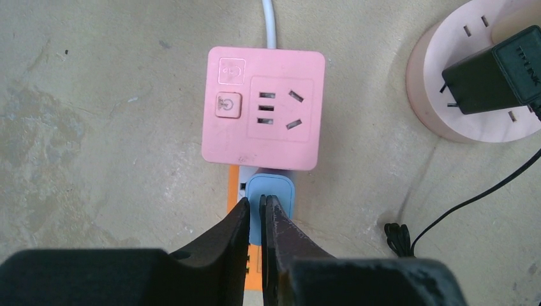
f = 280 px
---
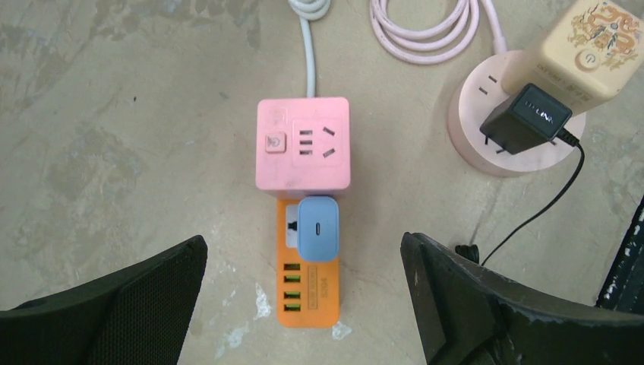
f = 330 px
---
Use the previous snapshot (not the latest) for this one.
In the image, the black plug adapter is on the right.
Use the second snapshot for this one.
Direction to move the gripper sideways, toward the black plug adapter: right.
